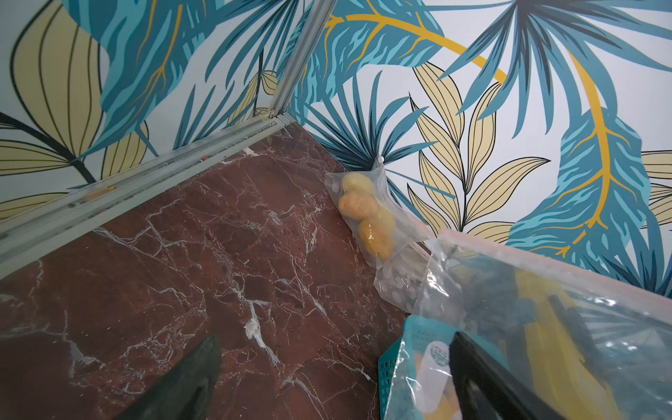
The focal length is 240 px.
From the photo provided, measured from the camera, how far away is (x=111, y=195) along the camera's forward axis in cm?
32.8

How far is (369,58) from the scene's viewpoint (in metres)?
0.546

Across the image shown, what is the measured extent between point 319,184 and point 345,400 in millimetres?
393

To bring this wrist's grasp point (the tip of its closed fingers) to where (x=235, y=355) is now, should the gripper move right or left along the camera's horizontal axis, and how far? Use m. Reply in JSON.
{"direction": "left", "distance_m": 0.127}

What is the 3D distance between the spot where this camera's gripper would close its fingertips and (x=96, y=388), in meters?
0.285

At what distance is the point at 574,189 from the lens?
0.532m

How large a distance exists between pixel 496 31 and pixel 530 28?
55 mm

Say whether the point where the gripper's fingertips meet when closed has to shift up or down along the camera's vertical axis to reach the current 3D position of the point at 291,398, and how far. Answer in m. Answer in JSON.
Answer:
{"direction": "down", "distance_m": 0.183}

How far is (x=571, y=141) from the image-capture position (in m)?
0.491

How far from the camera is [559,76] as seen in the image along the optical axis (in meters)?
0.449

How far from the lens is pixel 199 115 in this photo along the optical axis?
44.8cm

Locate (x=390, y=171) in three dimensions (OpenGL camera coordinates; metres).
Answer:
(0.156, 0.098, -0.664)

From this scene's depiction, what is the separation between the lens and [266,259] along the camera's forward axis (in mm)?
390

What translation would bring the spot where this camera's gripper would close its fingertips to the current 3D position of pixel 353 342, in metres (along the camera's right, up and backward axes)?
(0.031, -0.163, -0.306)

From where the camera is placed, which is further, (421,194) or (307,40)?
(421,194)

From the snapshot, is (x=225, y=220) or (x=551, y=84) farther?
(x=551, y=84)

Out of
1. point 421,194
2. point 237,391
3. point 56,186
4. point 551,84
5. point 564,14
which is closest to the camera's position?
point 237,391

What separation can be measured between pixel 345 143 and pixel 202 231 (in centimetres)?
44.2

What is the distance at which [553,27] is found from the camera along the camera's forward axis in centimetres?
42.0

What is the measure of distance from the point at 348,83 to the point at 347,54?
2.25 inches

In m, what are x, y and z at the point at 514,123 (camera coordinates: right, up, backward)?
(0.390, 0.174, -0.510)

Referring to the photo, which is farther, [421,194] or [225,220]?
[421,194]

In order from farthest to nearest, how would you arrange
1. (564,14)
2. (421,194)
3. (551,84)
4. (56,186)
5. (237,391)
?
(421,194) > (551,84) > (564,14) > (56,186) > (237,391)

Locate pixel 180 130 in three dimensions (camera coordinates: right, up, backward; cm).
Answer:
(-28.4, 13.5, -43.3)

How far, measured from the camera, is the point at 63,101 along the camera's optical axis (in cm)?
24.8

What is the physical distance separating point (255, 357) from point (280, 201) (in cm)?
25.7

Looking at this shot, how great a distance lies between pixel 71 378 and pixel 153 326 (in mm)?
67
